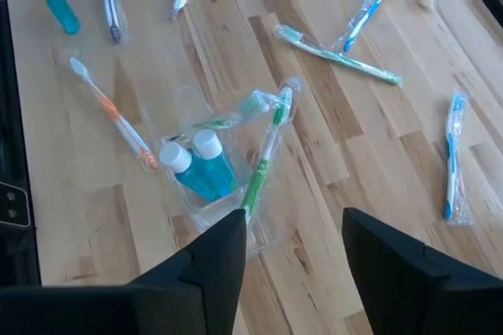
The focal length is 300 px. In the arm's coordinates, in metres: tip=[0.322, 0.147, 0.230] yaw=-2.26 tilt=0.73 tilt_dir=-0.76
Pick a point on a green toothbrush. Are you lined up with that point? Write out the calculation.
Green toothbrush: at (284, 107)
Where the gripper would land, going straight down: (267, 261)
Gap right in the image ≈ 0.005 m
Gap up in the image ≈ 0.098 m
Image right, in the arm's axes = (cos(yaw), sin(yaw)) = (cos(-2.26), sin(-2.26)) = (-0.636, -0.772)
Image up, in the arm's axes = (-sin(yaw), cos(yaw)) = (0.772, -0.636)
Move = gap right × image right + gap up × image up = 0.005 × (-0.636, -0.772) + 0.098 × (0.772, -0.636) = (0.072, -0.066) m
Target = tip + move = (0.322, 0.147) + (0.072, -0.066) = (0.394, 0.081) m
Distance to move = √(0.072² + (-0.066)²) = 0.098 m
Lined up (within 0.02 m)? 0.098 ≥ 0.02, so no
